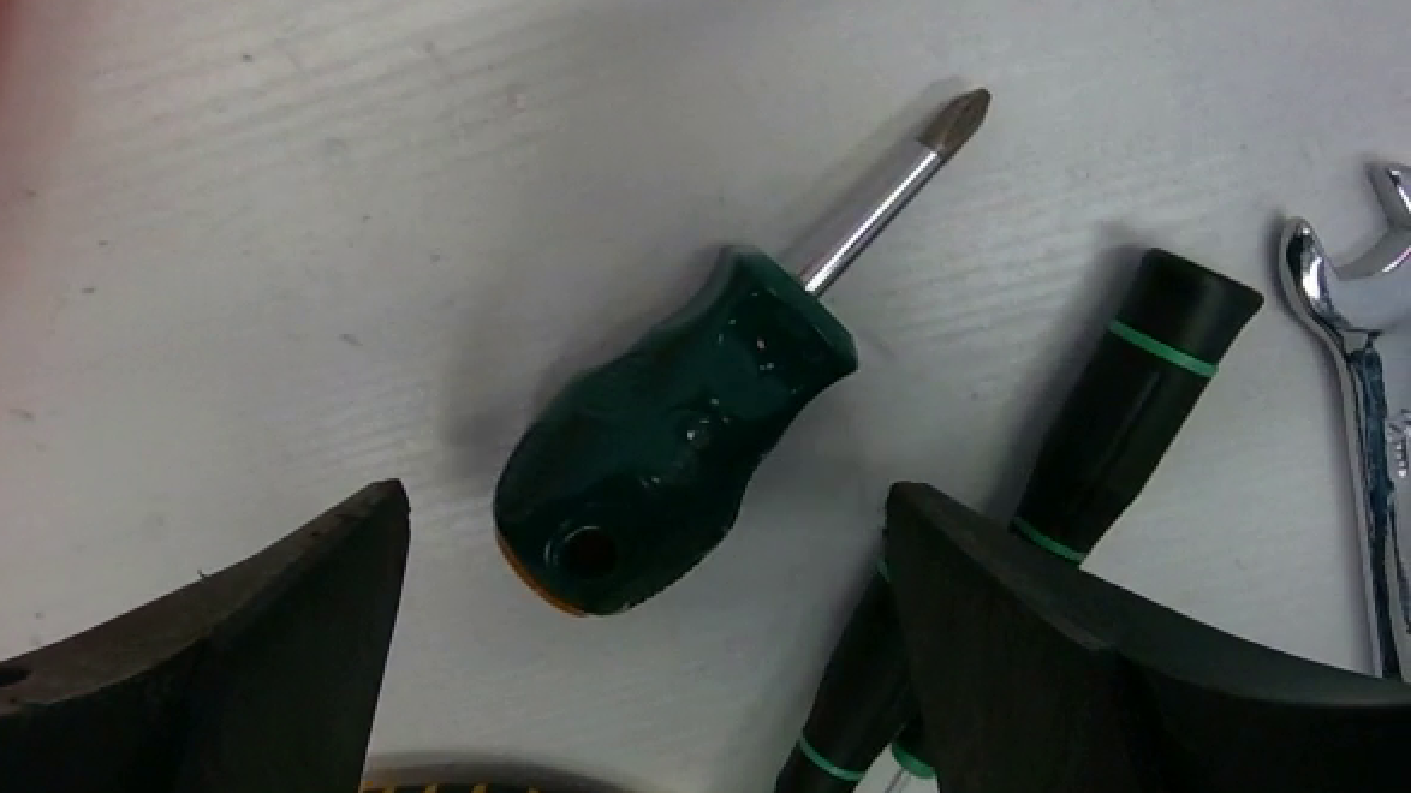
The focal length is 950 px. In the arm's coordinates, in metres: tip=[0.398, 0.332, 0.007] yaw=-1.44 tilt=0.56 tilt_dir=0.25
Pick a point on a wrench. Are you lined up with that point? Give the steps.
Wrench: pixel (1368, 337)
Where the gripper would land: (641, 517)
Offset right in the picture ≈ 0.117 m
Offset up in the picture ≈ 0.025 m
Picture right, in the arm's axes = (cos(yaw), sin(yaw)) = (cos(-1.44), sin(-1.44)) = (0.130, -0.991)
Picture up, in the arm's axes = (-sin(yaw), cos(yaw)) = (0.991, 0.130)
Move = offset right · picture right + offset up · picture up = 0.117 · (0.130, -0.991) + 0.025 · (0.991, 0.130) = (0.040, -0.113) m
Target = tip + move = (0.398, 0.332) + (0.040, -0.113) = (0.438, 0.219) m
Length of the move = √(0.040² + (-0.113)²) = 0.120 m
Lined up (within 0.02 m)? 0.120 ≥ 0.02, so no
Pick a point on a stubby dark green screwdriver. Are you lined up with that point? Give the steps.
Stubby dark green screwdriver: pixel (679, 424)
Where the gripper would land: (641, 517)
Offset right in the picture ≈ 0.007 m
Offset up in the picture ≈ 0.019 m
Picture right, in the arm's axes = (cos(yaw), sin(yaw)) = (cos(-1.44), sin(-1.44)) = (0.130, -0.991)
Picture up, in the arm's axes = (-sin(yaw), cos(yaw)) = (0.991, 0.130)
Move = offset right · picture right + offset up · picture up = 0.007 · (0.130, -0.991) + 0.019 · (0.991, 0.130) = (0.020, -0.004) m
Target = tip + move = (0.398, 0.332) + (0.020, -0.004) = (0.418, 0.328) m
Length of the move = √(0.020² + (-0.004)²) = 0.02040 m
Lined up (within 0.02 m)? 0.02040 ≥ 0.02, so no
